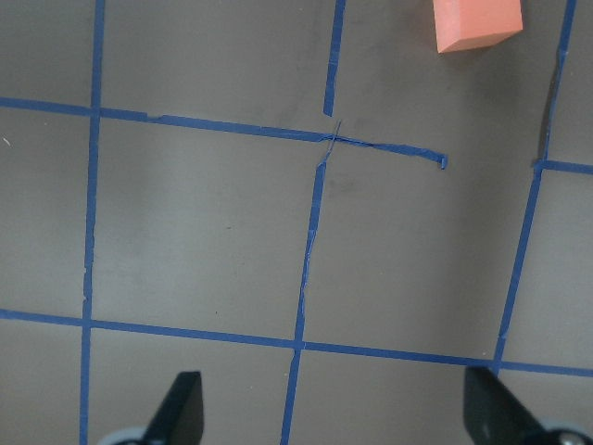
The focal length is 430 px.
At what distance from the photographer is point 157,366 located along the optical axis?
50.6 cm

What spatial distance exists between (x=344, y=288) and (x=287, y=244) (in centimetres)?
8.3

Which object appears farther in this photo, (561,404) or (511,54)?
(561,404)

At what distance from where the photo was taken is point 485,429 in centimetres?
12.8

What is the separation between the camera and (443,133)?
1.516ft

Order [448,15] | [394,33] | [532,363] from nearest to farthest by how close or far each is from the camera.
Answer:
1. [448,15]
2. [394,33]
3. [532,363]

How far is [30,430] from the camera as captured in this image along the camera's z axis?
0.519 metres

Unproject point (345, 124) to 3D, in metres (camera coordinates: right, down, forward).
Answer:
(0.051, -0.106, 0.459)

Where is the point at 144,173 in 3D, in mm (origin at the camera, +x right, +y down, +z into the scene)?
(-166, -54, 466)

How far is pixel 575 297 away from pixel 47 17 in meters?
0.652

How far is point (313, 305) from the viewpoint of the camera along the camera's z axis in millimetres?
495

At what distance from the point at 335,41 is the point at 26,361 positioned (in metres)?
0.504

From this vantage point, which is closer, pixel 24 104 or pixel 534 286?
pixel 24 104

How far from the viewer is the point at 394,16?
0.441 metres

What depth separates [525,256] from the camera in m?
0.487

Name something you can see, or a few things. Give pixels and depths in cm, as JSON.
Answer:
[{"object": "orange block", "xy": [474, 22], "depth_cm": 38.8}]

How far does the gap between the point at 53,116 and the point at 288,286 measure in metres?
0.312

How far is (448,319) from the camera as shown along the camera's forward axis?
500mm
